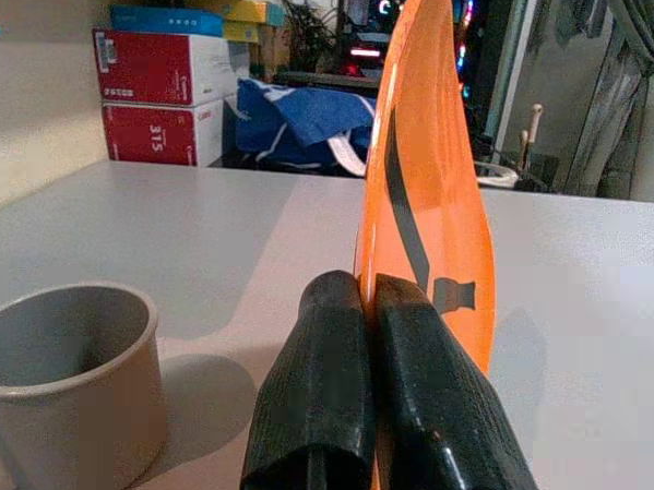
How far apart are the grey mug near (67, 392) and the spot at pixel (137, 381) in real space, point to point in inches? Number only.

1.3

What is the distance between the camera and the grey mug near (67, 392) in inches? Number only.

6.9

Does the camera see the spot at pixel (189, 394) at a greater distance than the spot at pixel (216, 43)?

nope

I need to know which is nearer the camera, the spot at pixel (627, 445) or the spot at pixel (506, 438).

spot at pixel (506, 438)

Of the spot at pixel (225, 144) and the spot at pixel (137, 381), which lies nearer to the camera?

spot at pixel (137, 381)

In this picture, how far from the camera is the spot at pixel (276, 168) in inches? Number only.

32.8

